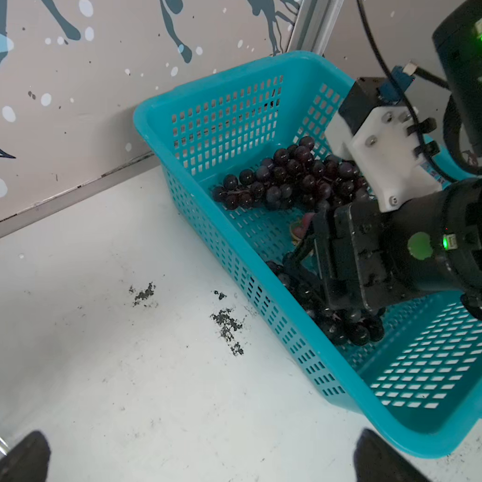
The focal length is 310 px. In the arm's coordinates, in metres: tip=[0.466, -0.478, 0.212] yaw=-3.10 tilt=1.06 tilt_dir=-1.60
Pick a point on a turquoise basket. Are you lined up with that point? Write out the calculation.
Turquoise basket: at (430, 380)
Spot straight below the gripper: (172, 471)
Error right in the image: about 0.194 m
Error up in the image: about 0.054 m
Image right, in the arm's axes = (cos(yaw), sin(yaw)) = (cos(-3.10), sin(-3.10)) = (-0.999, -0.042)
Image up, in the arm's axes = (-sin(yaw), cos(yaw)) = (0.042, -0.999)
Move = error right * image right + error up * image up = 0.194 * (-0.999, -0.042) + 0.054 * (0.042, -0.999) = (-0.192, -0.062) m
New position = tip + move = (0.466, -0.478) + (-0.192, -0.062) = (0.274, -0.540) m
Length of the move = sqrt((-0.192)^2 + (-0.062)^2) = 0.202 m
Lined up (within 0.02 m)? 0.202 >= 0.02, so no
